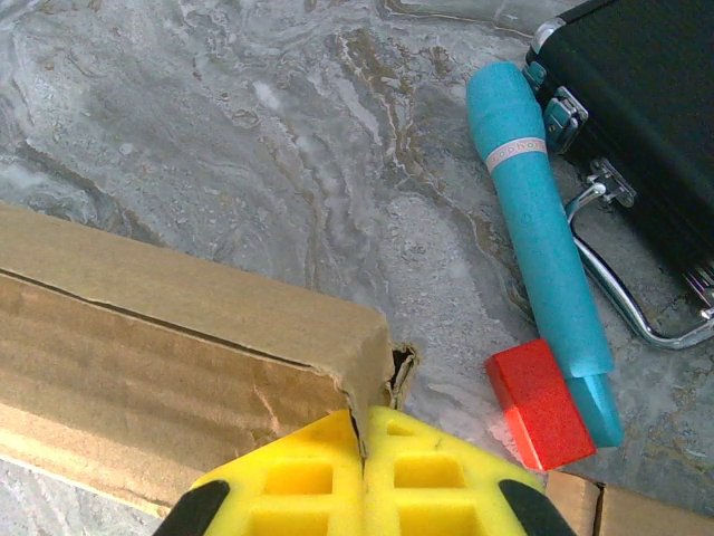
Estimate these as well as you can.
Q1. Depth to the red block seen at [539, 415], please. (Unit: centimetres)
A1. The camera is 21.7 cm from the red block seen at [539, 415].

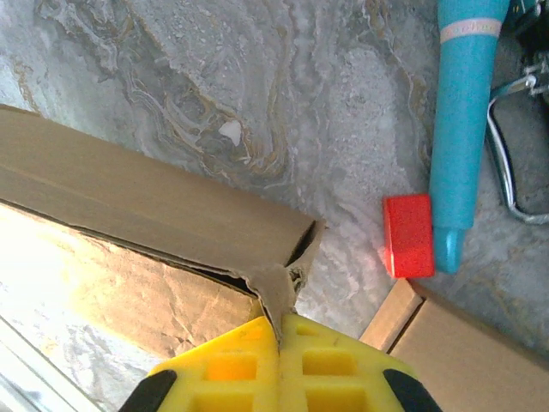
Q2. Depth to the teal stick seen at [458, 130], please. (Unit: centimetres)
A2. The camera is 23.0 cm from the teal stick seen at [458, 130].

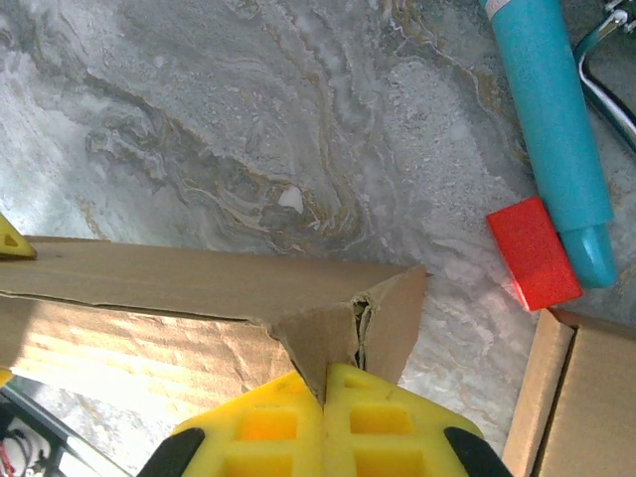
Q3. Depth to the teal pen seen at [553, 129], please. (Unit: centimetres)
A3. The camera is 21.1 cm from the teal pen seen at [553, 129].

